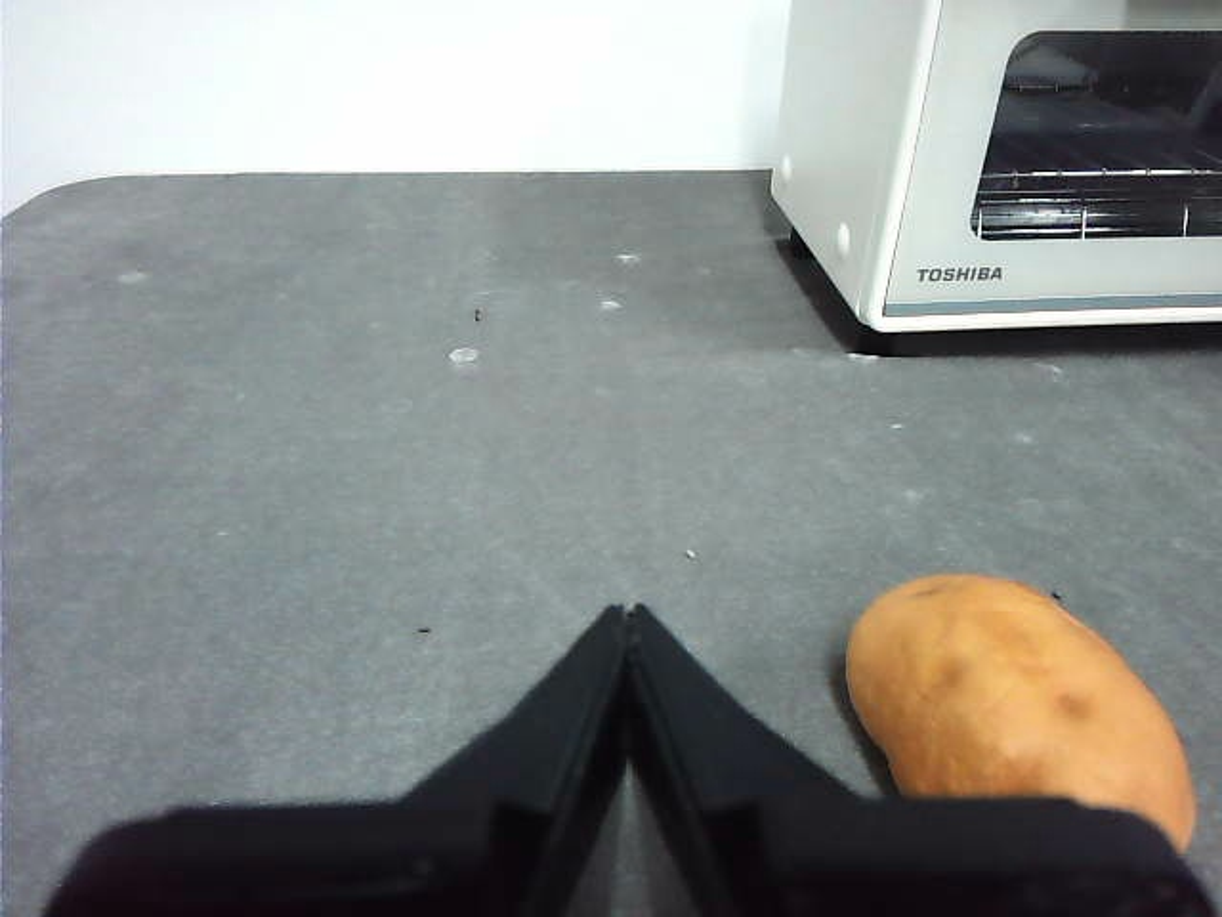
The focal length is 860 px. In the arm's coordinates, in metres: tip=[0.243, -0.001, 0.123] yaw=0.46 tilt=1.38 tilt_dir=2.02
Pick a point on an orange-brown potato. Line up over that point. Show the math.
Orange-brown potato: pixel (1012, 705)
Where the gripper would land: below the picture
Offset right in the picture ≈ 0.087 m
Offset up in the picture ≈ 0.048 m
Picture right, in the arm's axes = (cos(yaw), sin(yaw)) = (cos(0.46), sin(0.46)) = (0.896, 0.444)
Picture up, in the arm's axes = (-sin(yaw), cos(yaw)) = (-0.444, 0.896)
Move = offset right × picture right + offset up × picture up = 0.087 × (0.896, 0.444) + 0.048 × (-0.444, 0.896) = (0.057, 0.082) m
Goal = tip + move = (0.243, -0.001) + (0.057, 0.082) = (0.300, 0.081) m
Length of the move = √(0.057² + 0.082²) = 0.100 m
Already lined up (within 0.02 m)? 0.100 ≥ 0.02, so no
